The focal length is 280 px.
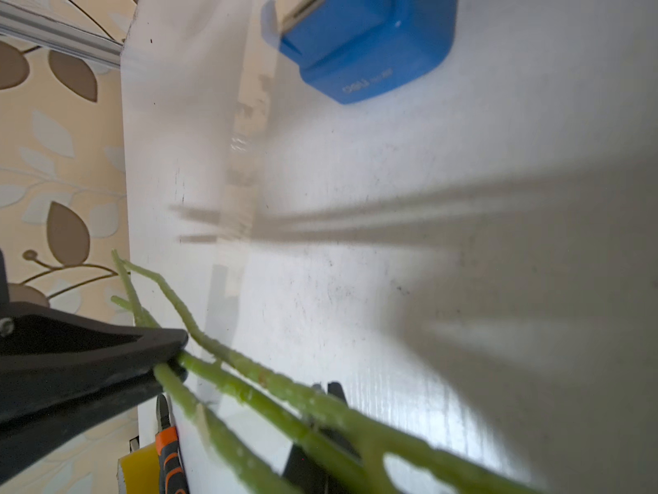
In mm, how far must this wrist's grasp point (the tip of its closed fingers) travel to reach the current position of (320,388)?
40

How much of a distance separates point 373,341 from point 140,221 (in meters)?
0.465

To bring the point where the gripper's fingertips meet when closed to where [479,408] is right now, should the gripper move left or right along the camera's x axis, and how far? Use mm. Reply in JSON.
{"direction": "right", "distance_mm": 49}

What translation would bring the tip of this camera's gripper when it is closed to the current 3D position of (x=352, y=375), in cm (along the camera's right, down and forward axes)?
(1.2, 0.4, 2.8)

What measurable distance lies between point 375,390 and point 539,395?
5.7 centimetres

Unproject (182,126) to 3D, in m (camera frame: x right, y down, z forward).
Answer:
(-0.143, -0.110, 0.265)

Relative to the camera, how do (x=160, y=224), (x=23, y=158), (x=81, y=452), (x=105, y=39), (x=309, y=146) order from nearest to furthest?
(x=309, y=146) → (x=160, y=224) → (x=23, y=158) → (x=105, y=39) → (x=81, y=452)

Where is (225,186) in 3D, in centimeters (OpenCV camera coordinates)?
(-7.7, -4.2, 20.2)

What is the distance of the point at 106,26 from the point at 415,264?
2.235 ft

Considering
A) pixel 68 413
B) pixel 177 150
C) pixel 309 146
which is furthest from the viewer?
pixel 177 150

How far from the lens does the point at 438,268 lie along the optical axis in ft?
0.308

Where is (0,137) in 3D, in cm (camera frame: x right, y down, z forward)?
(-56.1, -17.3, 45.8)

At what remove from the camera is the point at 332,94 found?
108mm

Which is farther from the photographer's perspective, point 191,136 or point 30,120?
point 30,120

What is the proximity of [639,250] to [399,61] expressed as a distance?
7.6cm

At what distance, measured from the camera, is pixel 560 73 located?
0.068 m

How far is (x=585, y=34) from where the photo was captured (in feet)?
0.211

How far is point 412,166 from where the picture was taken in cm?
9.6

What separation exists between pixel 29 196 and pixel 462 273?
707 mm

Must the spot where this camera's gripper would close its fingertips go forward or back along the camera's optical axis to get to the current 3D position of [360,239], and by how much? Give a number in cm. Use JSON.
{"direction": "forward", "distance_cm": 1.9}

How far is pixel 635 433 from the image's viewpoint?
0.215 feet

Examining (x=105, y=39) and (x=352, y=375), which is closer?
(x=352, y=375)

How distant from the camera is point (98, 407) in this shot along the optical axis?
0.316 feet

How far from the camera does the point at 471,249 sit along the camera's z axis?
0.086 meters

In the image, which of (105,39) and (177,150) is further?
(105,39)

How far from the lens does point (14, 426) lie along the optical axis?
8.4cm

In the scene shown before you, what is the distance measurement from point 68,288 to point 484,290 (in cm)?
70.8
